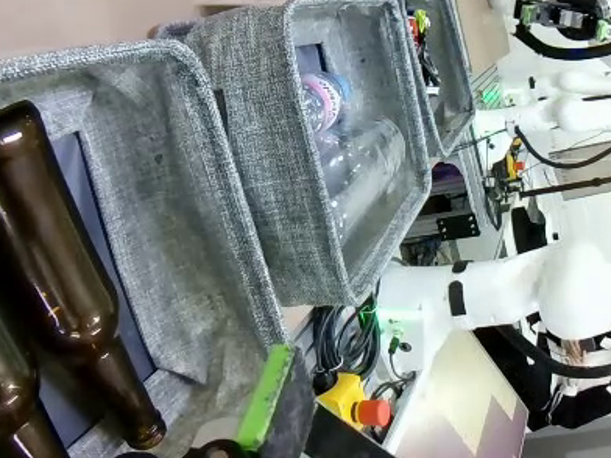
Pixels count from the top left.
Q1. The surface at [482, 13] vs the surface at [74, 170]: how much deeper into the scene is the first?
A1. The front-to-back separation from the surface at [74, 170] back to the surface at [482, 13] is 1812 millimetres.

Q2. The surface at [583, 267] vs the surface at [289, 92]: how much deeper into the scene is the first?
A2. The front-to-back separation from the surface at [289, 92] back to the surface at [583, 267] is 410 millimetres.

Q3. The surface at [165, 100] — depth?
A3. Relative to the camera, the surface at [165, 100] sits at a depth of 311 millimetres.

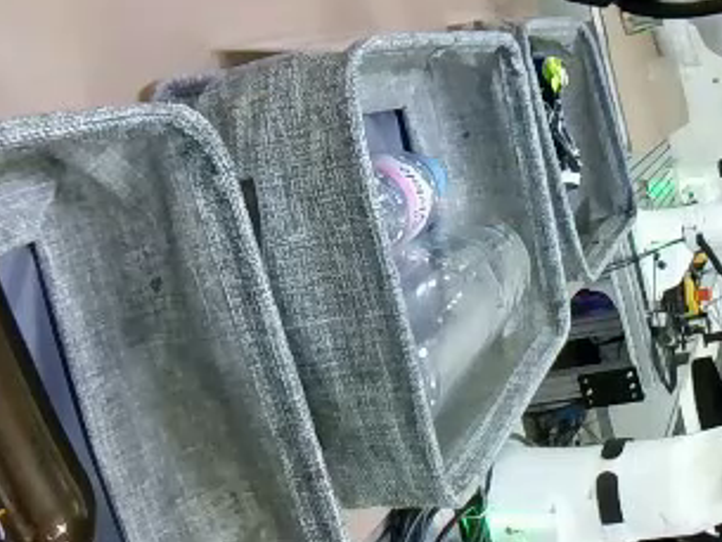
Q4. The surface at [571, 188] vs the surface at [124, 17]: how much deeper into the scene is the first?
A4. The front-to-back separation from the surface at [124, 17] back to the surface at [571, 188] is 486 millimetres.

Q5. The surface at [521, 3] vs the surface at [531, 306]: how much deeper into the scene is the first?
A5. The front-to-back separation from the surface at [531, 306] back to the surface at [521, 3] is 370 millimetres.

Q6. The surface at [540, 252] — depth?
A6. Relative to the camera, the surface at [540, 252] sits at a depth of 609 millimetres.

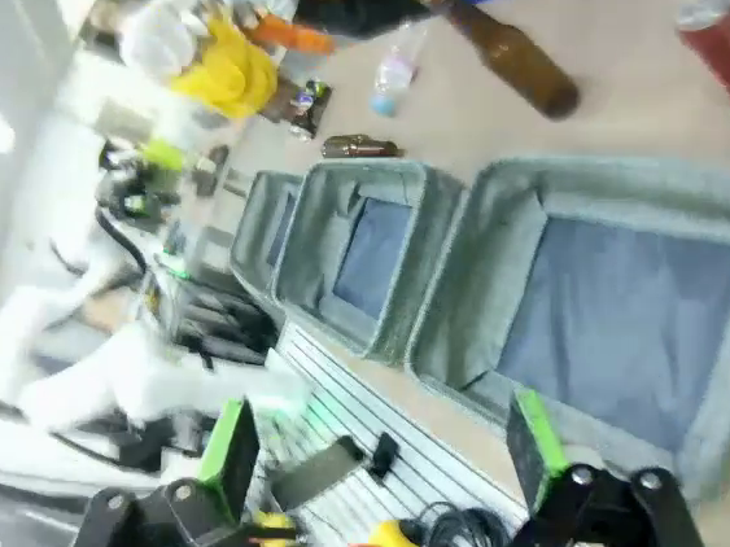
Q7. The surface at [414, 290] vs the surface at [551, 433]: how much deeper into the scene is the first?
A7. The front-to-back separation from the surface at [551, 433] back to the surface at [414, 290] is 368 millimetres.

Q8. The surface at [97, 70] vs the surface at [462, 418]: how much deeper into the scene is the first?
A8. The front-to-back separation from the surface at [462, 418] back to the surface at [97, 70] is 4060 millimetres.

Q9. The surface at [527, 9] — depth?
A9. Relative to the camera, the surface at [527, 9] sits at a depth of 542 millimetres.

